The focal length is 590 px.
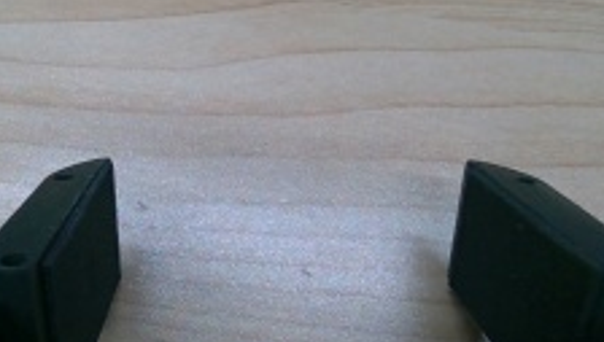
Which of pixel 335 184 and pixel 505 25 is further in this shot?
pixel 505 25

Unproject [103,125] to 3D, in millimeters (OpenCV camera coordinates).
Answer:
(-41, -9, 117)

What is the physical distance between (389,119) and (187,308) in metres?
0.057

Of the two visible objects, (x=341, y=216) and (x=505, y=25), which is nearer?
(x=341, y=216)

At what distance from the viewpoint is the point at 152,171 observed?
0.113m

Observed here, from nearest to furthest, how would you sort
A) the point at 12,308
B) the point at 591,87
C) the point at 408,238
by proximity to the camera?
1. the point at 12,308
2. the point at 408,238
3. the point at 591,87

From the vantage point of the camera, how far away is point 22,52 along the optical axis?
0.124 metres

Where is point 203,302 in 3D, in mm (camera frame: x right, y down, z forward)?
(-17, 23, 101)

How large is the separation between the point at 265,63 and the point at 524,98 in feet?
0.184

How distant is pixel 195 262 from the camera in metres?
0.104

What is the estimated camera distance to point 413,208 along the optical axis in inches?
4.52

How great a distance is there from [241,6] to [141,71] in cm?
2.9

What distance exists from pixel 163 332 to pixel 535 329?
0.188 feet

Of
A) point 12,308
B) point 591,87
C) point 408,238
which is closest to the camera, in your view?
point 12,308

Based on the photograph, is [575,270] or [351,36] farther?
[351,36]

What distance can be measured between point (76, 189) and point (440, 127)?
76mm

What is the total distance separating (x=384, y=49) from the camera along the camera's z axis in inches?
5.29

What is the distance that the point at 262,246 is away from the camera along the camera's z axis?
10.7cm

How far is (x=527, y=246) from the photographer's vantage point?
0.076 meters

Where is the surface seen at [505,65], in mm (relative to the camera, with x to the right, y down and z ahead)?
(45, -23, 135)

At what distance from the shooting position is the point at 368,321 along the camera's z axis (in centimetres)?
10.2

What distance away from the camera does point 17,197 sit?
107 millimetres

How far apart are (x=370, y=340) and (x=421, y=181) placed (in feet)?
0.111
